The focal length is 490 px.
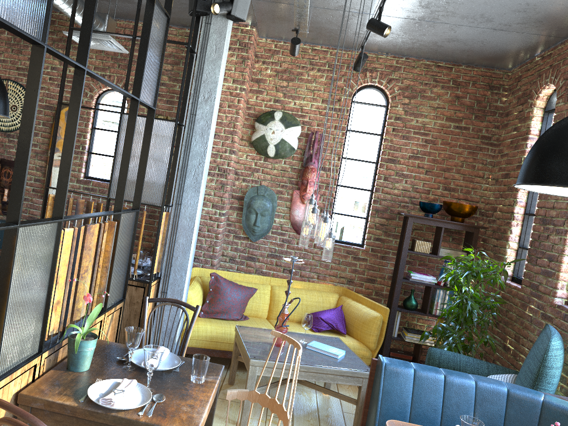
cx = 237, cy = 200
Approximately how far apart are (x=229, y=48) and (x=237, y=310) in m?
2.66

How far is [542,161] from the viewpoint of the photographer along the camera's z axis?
5.19 feet

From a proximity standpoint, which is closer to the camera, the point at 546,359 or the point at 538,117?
the point at 546,359

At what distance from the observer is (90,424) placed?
1956 millimetres

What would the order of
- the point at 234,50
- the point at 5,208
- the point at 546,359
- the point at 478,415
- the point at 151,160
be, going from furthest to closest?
the point at 5,208 → the point at 234,50 → the point at 151,160 → the point at 546,359 → the point at 478,415

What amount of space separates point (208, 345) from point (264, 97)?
2.70 m

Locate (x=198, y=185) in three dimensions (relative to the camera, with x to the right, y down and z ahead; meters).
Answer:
(-0.32, -0.12, 3.97)

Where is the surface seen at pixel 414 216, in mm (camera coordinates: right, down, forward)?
(1765, 156, 4872)

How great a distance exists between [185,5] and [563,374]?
4368mm

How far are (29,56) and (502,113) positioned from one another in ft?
17.4

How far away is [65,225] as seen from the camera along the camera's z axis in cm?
382

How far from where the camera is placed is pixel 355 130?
5.38 metres

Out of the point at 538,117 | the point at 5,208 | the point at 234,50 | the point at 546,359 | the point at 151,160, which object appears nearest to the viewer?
the point at 546,359

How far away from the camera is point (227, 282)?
4718 millimetres

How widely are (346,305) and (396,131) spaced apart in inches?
75.7

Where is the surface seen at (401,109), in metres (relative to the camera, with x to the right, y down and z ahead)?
(1.75, -0.97, 5.23)

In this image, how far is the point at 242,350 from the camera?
379 cm

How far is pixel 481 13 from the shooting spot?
3.82 meters

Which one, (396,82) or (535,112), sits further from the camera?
(396,82)

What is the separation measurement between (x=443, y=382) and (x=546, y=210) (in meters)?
1.96

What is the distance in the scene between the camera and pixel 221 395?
12.8ft

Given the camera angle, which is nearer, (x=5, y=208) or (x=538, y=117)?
(x=538, y=117)

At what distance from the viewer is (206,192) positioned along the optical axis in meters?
5.13
